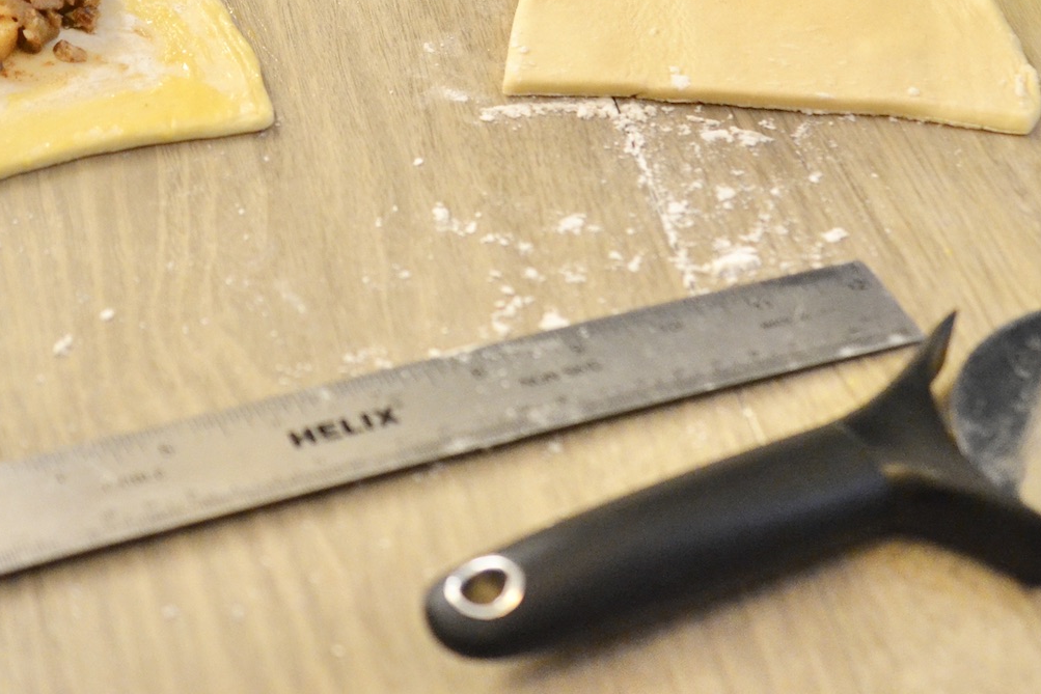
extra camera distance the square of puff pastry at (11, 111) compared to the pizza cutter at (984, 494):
4 in
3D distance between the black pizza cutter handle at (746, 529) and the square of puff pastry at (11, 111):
9 in
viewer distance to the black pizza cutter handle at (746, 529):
20 in
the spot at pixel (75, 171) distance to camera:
24 in
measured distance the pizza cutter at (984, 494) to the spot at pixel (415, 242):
6 in
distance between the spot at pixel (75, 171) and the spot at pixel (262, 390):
4 in
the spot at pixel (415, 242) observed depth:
24 in
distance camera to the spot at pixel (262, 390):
22 in
